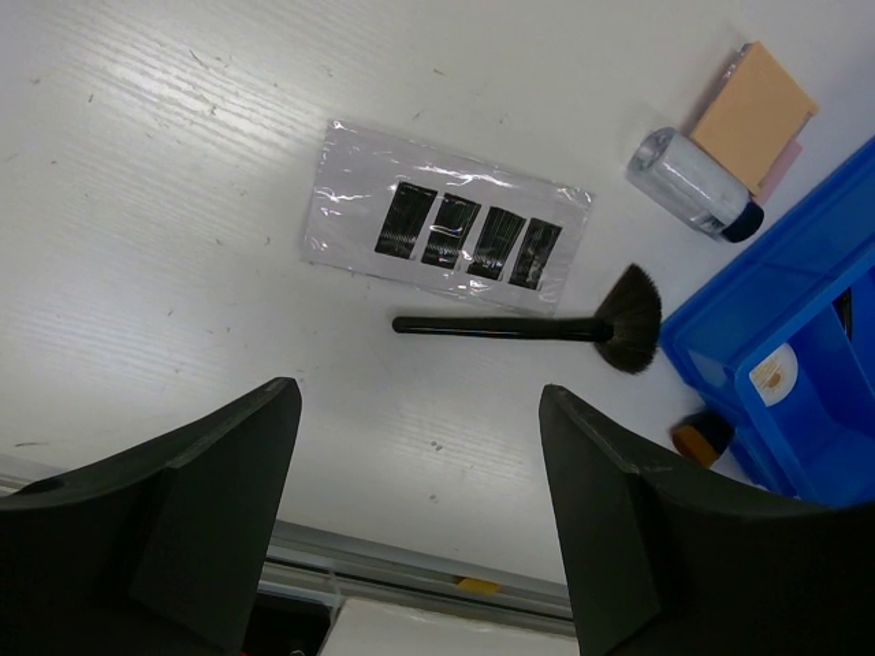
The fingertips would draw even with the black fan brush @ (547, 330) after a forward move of 5.7in.
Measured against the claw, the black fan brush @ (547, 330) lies right.
